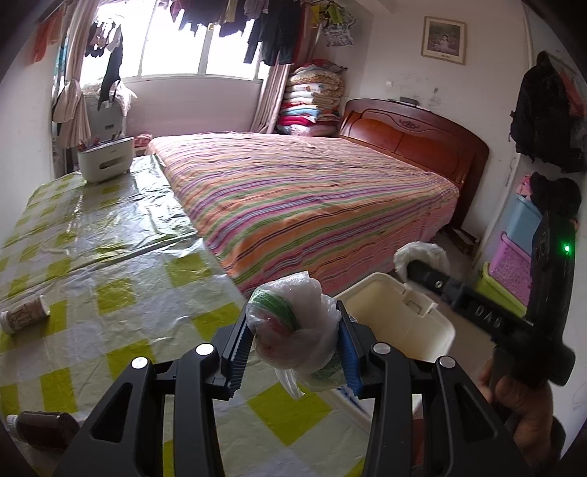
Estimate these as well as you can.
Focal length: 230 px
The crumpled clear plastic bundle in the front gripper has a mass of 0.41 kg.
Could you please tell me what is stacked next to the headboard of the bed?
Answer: A tall pile of folded fabrics is stacked next to the headboard.
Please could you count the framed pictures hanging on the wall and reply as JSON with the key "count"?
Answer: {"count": 1}
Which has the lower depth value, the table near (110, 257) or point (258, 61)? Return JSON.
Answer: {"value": "table near (110, 257)"}
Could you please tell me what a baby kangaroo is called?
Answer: A joey.
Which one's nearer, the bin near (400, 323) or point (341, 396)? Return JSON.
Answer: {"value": "point (341, 396)"}
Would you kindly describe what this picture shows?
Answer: Two black grippers hold crumpled, whitish items beside a table with a green-and-white checked cover, in a bedroom with a striped bedspread and clothes hanging by the window.
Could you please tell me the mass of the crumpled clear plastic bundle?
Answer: The crumpled clear plastic bundle has a mass of 0.41 kg.
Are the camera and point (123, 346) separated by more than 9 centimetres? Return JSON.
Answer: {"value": true}
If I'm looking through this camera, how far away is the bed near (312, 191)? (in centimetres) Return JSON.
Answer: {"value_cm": 59}
